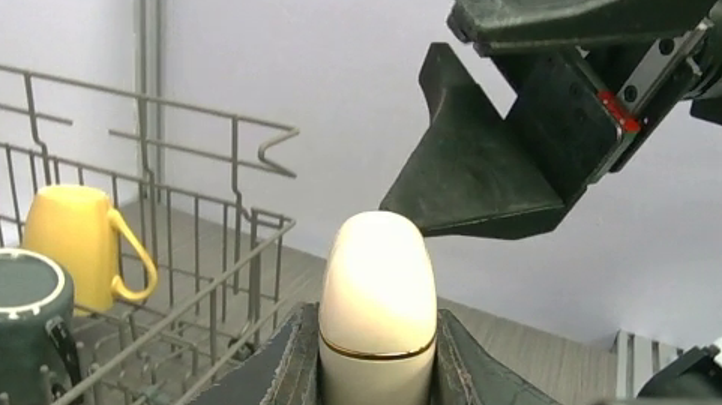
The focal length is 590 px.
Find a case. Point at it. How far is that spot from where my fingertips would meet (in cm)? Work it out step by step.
Where the fingertips would meet: at (376, 322), depth ~ 14.9 cm
Case: at (377, 294), depth ~ 10.8 cm
Forward = object depth - fingertip depth = 10.8 - 14.9 = -4.1 cm
Right of the fingertips ~ 0.1 cm
Down from the fingertips ~ -1.0 cm
Distance = sqrt(forward**2 + right**2 + down**2) = sqrt((-4.1)**2 + 0.1**2 + (-1.0)**2) = 4.2 cm
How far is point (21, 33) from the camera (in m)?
0.674
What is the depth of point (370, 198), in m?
0.805
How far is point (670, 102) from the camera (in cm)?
19.9
